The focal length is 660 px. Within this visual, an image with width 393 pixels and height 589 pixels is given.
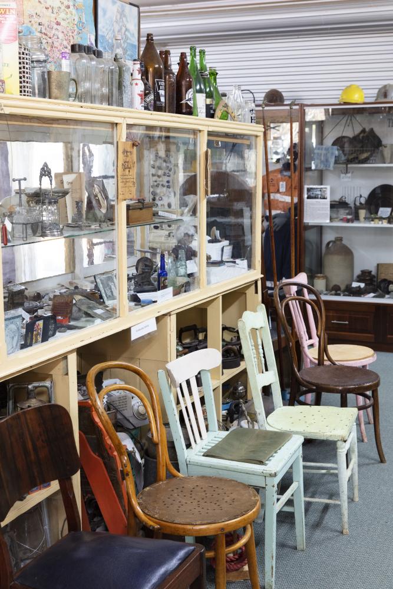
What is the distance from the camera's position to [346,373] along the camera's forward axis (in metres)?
3.49

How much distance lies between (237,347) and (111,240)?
149cm

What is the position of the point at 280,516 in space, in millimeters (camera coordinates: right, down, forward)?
(396, 1046, 3117)

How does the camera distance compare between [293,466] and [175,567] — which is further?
[293,466]

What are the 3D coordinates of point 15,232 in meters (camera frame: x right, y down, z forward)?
(-0.59, -0.20, 2.17)

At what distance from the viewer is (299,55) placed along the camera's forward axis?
276 inches

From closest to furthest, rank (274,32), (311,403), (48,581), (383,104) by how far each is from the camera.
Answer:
1. (48,581)
2. (311,403)
3. (383,104)
4. (274,32)

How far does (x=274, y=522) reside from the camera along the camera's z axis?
246cm

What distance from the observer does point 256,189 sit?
4.05 m

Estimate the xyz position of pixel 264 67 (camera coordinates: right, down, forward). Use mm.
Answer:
(741, -2462, 7188)

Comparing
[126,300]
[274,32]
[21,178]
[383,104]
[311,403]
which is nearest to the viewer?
[21,178]

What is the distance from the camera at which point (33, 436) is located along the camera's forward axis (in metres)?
1.93

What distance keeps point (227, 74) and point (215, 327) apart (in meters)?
4.69

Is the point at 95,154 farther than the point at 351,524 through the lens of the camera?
No

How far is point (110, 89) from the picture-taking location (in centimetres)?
252

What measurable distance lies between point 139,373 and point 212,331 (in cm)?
122

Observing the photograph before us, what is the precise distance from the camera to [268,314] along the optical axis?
15.0ft

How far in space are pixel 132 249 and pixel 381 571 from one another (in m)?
1.66

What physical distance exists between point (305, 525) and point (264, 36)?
558 cm

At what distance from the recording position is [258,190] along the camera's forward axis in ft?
13.3

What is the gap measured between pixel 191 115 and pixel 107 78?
75cm

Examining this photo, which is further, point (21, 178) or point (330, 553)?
point (330, 553)

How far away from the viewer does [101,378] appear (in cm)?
319
